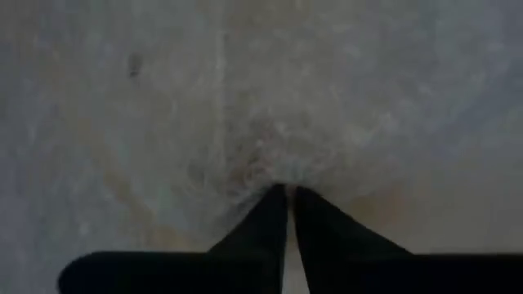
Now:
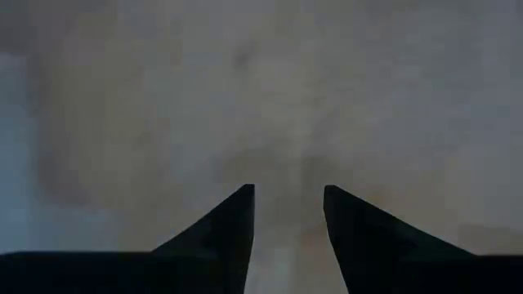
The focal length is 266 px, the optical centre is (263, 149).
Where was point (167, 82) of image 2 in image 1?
[50, 106]
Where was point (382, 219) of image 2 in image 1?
on the gripper
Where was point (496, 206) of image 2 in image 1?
[484, 222]
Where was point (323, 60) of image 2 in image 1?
[246, 55]
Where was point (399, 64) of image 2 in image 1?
[347, 51]
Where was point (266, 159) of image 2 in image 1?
[185, 191]
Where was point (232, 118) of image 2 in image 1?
[137, 144]
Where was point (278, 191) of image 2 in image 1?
[203, 229]
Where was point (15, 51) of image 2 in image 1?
out of view
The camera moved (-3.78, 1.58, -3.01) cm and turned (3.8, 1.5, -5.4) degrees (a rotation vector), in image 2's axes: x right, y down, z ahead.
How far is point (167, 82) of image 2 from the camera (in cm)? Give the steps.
Same point in image 1: (50, 106)
Lens distortion: small
Without the rotation = (50, 106) rotated by (-3.8, -1.5, 5.4) degrees = (45, 103)
Disparity in x = 45 - 167 = -122 px
Pixels from centre = 45 - 263 = -218 px
Depth = (focal length * move right - pixels from centre * move ahead) / disparity = (266 * (-3.78) - (-218) * (-3.01)) / (-122) = (-1005.48 - 656.18) / (-122) = -1661.66 / (-122) = 13.6 cm
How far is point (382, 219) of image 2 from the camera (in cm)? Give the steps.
Same point in image 1: it moves with the camera, so can't triangulate
Depth: about 7.3 cm
